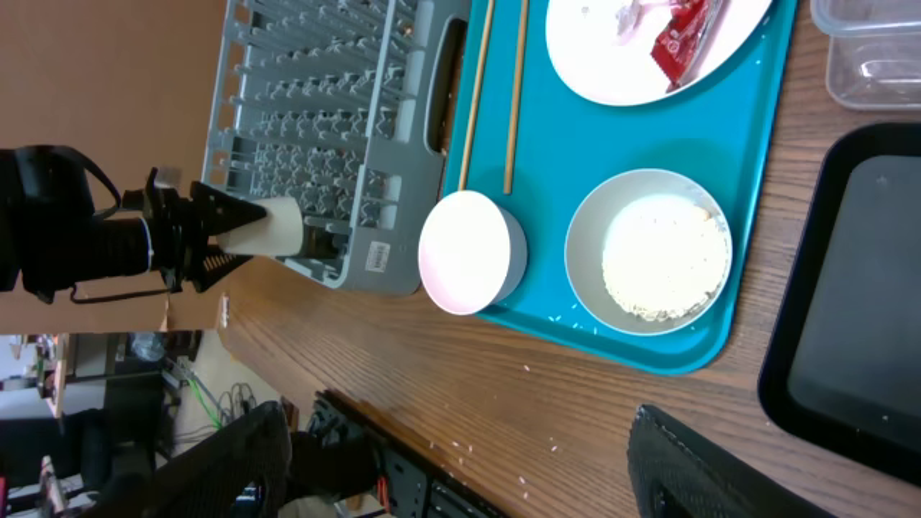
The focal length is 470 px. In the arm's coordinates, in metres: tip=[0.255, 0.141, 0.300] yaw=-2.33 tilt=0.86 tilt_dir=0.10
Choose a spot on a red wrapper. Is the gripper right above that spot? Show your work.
Red wrapper: pixel (677, 45)
Going straight down, the gripper lands at: (747, 338)
Gap right in the image ≈ -0.032 m
Gap up in the image ≈ 0.214 m
Image right, in the arm's axes = (cos(yaw), sin(yaw)) = (cos(-2.33), sin(-2.33)) = (-0.688, -0.725)
Image up, in the arm's axes = (-sin(yaw), cos(yaw)) = (0.725, -0.688)
Move = gap right × image right + gap up × image up = -0.032 × (-0.688, -0.725) + 0.214 × (0.725, -0.688) = (0.177, -0.124) m
Target = tip + move = (0.255, 0.141) + (0.177, -0.124) = (0.432, 0.017) m
Length of the move = √(0.177² + (-0.124)²) = 0.216 m
Lined up (within 0.02 m)? 0.216 ≥ 0.02, so no
